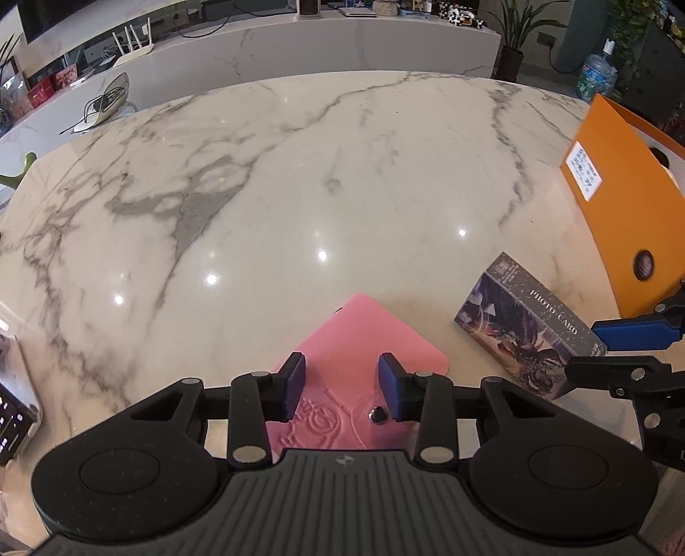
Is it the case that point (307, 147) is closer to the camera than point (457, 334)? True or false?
false
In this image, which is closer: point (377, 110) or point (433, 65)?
point (377, 110)
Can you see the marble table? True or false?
true
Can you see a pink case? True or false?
true
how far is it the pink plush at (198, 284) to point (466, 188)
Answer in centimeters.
not in the image
